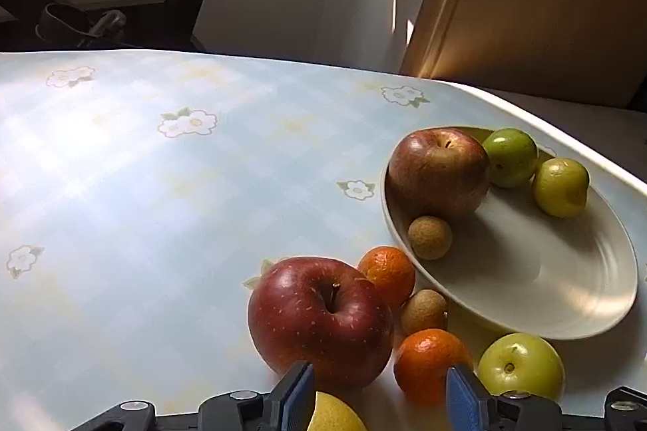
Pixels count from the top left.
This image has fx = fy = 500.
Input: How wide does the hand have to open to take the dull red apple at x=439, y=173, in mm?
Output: 66mm
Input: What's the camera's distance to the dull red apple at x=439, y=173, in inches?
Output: 11.5in
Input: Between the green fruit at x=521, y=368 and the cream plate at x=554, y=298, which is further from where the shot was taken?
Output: the cream plate
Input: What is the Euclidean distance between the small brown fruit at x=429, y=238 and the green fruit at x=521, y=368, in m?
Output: 0.100m
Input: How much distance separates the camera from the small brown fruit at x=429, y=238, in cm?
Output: 29.8cm
